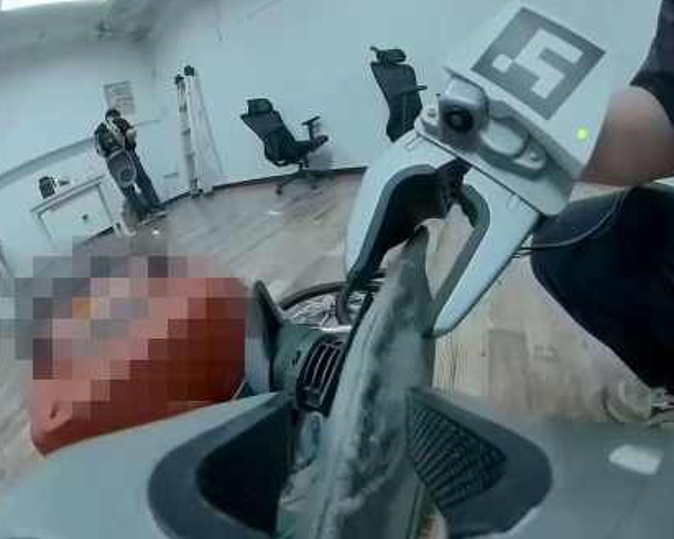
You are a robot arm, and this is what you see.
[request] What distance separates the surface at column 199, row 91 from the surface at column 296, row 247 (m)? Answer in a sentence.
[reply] The real-world distance between the surface at column 199, row 91 and the surface at column 296, row 247 is approximately 3.44 m.
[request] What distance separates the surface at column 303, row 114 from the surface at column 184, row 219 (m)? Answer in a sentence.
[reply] The real-world distance between the surface at column 303, row 114 and the surface at column 184, row 219 is approximately 1.75 m.
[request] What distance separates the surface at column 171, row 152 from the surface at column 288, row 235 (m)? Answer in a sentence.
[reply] The real-world distance between the surface at column 171, row 152 and the surface at column 288, row 235 is approximately 3.95 m.
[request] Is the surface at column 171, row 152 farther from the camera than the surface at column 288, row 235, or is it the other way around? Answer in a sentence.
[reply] Ranking the surface at column 171, row 152 and the surface at column 288, row 235 by depth, the farther comes out as the surface at column 171, row 152.
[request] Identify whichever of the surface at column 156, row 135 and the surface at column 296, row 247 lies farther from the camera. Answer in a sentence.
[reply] In terms of distance to the camera, between the surface at column 156, row 135 and the surface at column 296, row 247 the larger belongs to the surface at column 156, row 135.
